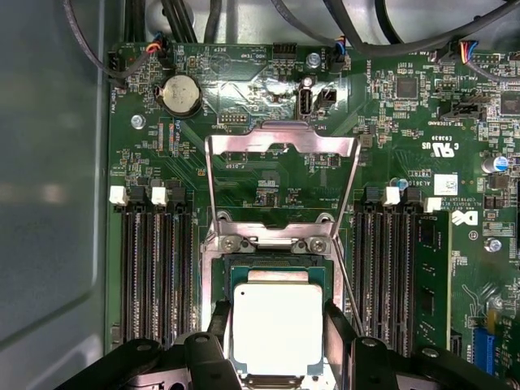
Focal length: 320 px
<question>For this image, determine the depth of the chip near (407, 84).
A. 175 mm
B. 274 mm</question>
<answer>A. 175 mm</answer>
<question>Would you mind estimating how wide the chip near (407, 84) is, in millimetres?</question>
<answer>11 mm</answer>
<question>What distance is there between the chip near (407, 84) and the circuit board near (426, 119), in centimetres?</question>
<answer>2.2 cm</answer>
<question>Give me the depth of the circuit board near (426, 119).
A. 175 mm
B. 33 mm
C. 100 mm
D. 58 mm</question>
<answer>A. 175 mm</answer>
